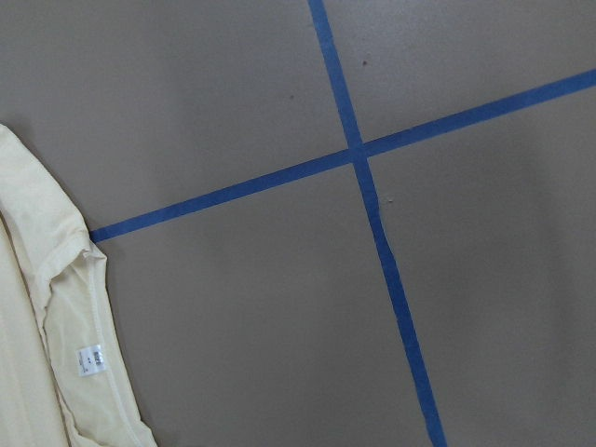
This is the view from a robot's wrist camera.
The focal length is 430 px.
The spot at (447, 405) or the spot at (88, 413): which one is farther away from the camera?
the spot at (88, 413)
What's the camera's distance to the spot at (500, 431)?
269 millimetres
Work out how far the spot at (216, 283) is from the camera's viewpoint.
313 millimetres
